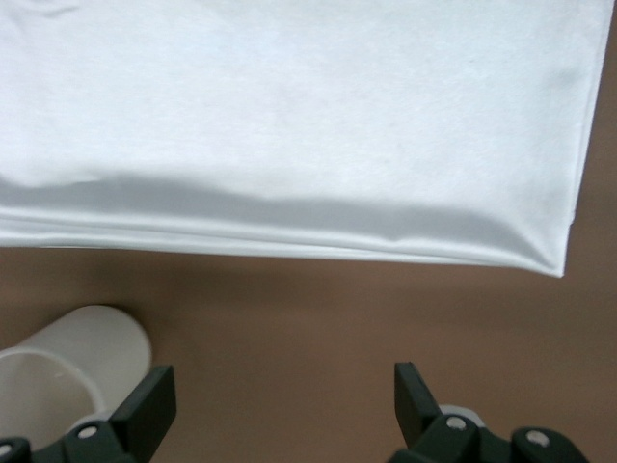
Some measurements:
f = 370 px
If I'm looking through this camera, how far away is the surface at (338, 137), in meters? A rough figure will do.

0.29 m.

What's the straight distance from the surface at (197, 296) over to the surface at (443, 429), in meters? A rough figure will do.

0.25 m.

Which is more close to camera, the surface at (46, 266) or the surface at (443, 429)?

The surface at (443, 429).

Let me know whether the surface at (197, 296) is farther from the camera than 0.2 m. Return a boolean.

True

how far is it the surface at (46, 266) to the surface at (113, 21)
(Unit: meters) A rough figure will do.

0.21 m.

